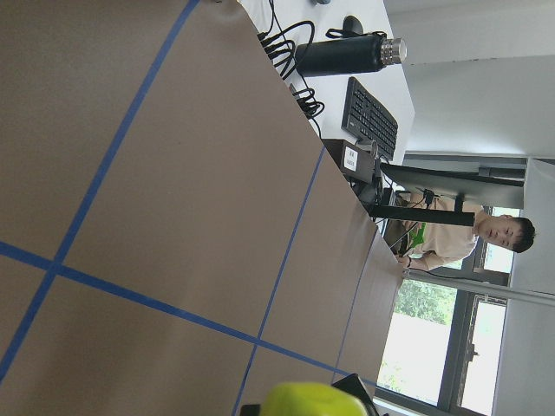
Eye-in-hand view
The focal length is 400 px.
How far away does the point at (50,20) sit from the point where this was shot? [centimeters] 35.2
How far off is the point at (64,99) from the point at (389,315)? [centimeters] 124.3
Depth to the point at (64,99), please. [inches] 14.6
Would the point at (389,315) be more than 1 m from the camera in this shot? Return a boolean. true
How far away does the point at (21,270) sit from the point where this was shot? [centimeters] 35.4
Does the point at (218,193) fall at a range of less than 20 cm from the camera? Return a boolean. false
